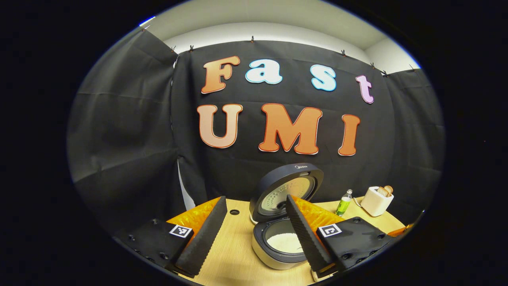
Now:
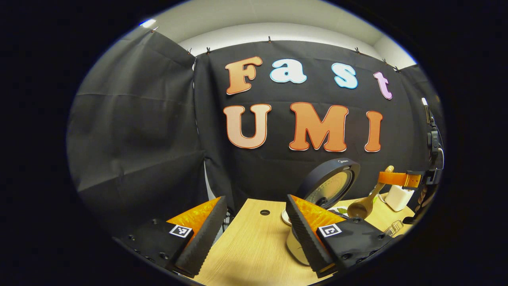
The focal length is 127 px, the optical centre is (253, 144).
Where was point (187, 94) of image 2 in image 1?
[164, 92]
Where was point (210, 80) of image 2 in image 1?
[188, 79]
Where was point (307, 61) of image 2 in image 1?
[285, 62]
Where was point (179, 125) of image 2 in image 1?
[154, 123]
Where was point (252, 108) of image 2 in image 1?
[224, 108]
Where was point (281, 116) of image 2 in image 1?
[253, 117]
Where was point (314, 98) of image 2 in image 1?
[288, 99]
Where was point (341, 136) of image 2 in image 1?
[313, 139]
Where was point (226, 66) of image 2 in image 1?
[204, 65]
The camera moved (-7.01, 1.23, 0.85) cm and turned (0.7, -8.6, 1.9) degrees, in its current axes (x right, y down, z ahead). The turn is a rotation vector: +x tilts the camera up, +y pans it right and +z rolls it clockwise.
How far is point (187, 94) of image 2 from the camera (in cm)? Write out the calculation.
In image 1: (164, 92)
Lens distortion: too large to triangulate
Depth ≈ 80.4 cm
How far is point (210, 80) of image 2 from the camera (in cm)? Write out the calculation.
In image 1: (188, 79)
Lens distortion: too large to triangulate
Depth ≈ 87.5 cm
